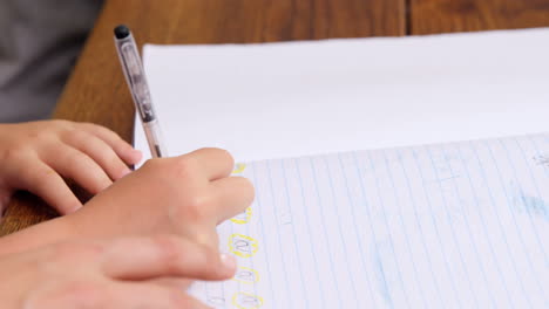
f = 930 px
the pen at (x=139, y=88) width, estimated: 1.1 centimeters
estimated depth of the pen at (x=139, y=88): 55.9 centimeters
